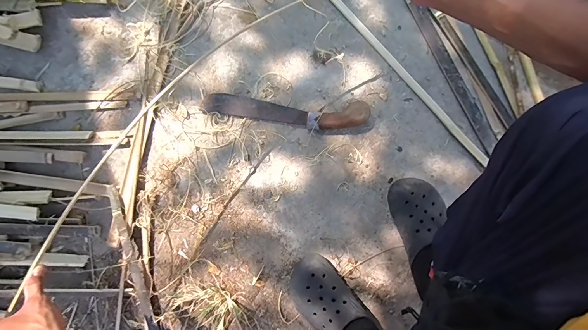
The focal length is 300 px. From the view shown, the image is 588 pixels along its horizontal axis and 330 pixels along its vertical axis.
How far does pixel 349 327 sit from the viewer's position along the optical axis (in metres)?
0.607

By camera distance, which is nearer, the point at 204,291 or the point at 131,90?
the point at 204,291

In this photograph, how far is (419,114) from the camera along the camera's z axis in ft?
2.436

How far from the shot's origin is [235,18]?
77.5cm

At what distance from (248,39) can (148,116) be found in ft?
1.041

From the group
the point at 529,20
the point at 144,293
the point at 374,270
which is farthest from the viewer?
the point at 374,270

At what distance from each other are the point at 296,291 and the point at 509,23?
58.5cm

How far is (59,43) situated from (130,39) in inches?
7.48

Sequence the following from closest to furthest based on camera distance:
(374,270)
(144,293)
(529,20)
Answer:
(529,20) → (144,293) → (374,270)

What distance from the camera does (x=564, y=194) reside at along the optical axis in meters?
0.340

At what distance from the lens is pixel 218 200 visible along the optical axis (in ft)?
2.285

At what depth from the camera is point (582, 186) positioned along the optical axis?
327 mm

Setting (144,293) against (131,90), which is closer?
(144,293)

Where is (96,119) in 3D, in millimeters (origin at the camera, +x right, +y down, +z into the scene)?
(-485, -113, 727)

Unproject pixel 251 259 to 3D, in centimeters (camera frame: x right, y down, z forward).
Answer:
(-9.8, 21.8, 68.3)

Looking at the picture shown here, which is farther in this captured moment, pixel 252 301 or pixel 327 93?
pixel 327 93

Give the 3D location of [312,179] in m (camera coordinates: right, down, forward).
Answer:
(0.045, 0.034, 0.712)

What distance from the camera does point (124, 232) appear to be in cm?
66.1

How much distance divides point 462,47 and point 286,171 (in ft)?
1.825

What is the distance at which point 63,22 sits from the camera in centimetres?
77.3

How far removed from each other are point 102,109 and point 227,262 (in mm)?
485

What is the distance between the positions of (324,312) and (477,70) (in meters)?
0.702

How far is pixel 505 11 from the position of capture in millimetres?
378
